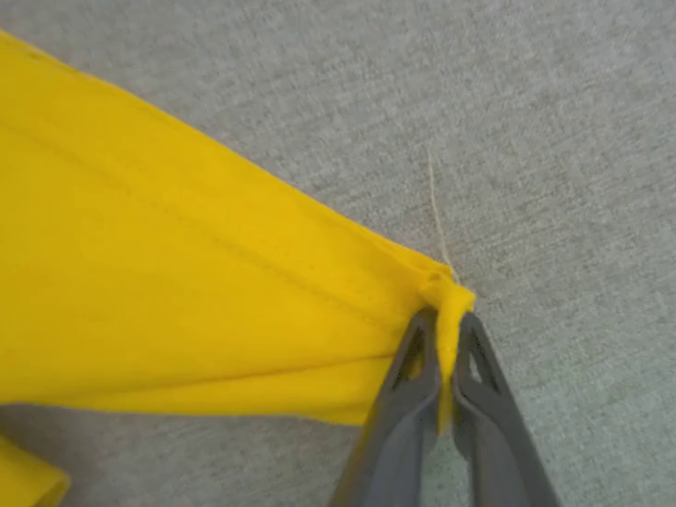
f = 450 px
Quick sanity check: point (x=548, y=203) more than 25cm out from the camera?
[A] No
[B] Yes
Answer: [A]
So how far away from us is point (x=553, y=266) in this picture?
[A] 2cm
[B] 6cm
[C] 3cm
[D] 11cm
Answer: [D]
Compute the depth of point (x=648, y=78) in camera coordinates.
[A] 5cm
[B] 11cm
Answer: [B]
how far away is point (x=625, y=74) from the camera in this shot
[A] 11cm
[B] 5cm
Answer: [A]
